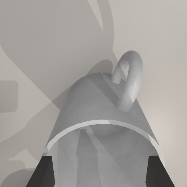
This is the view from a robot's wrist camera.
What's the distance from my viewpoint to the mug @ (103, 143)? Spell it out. Two hundred eight millimetres
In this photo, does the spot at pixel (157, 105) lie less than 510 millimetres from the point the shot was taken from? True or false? True
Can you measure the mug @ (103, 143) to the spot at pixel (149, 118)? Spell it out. Sixty-six millimetres
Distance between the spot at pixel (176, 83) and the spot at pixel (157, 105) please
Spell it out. Thirty-four millimetres
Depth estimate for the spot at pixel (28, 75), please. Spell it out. One hundred ninety-eight millimetres
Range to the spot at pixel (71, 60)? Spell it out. One hundred ninety millimetres
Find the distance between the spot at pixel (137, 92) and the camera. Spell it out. One hundred ten millimetres
